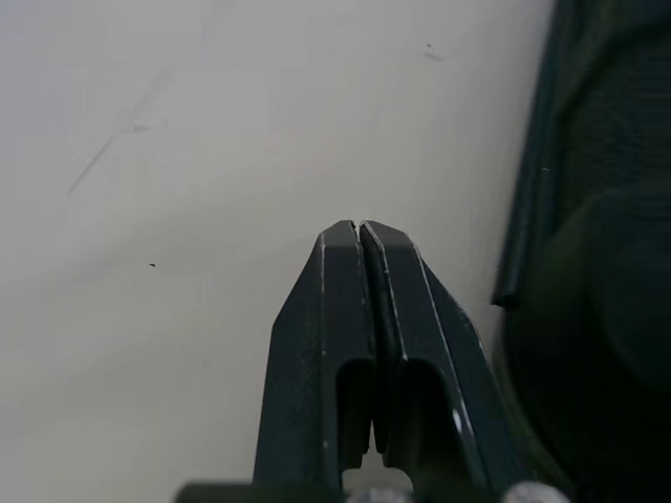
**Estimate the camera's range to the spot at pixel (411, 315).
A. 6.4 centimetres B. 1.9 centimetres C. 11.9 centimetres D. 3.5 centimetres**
A

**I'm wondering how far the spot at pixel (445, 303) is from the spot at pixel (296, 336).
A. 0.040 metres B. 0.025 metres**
B

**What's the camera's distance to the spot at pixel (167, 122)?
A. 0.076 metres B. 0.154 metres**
B

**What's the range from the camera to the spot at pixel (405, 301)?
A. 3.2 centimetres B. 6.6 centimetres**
B

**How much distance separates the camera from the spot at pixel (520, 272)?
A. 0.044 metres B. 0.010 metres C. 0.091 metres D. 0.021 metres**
C

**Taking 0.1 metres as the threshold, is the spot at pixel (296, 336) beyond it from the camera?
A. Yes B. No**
B

